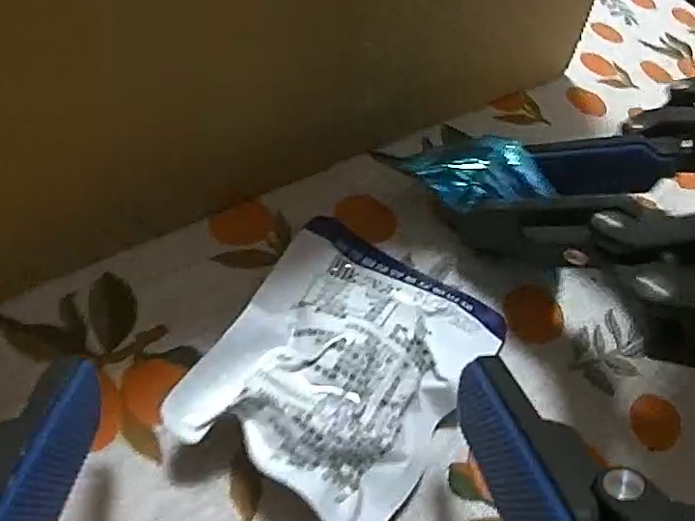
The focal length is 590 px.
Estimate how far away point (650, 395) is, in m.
0.150
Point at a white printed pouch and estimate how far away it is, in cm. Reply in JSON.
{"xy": [337, 389], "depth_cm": 13.3}
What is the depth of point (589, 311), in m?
0.170
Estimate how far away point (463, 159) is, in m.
0.177
